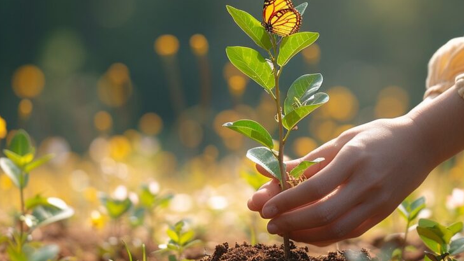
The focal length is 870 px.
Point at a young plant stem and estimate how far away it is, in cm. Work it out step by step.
Position in the image: (280, 130)
Opposite edges: (273, 35), (288, 258)
Apparent span = sqrt((288 - 273)**2 + (258 - 35)**2) = 224 px
Actual span ~ 19.0 cm
Distance from the camera = focal length * actual span / apparent span = 870 * 19.0 / 224 = 73.8 cm
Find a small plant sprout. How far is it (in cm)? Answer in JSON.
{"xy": [270, 83], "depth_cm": 74.5}
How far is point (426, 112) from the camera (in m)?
0.793
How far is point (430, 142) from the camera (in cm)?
78.3
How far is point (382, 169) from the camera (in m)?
0.743
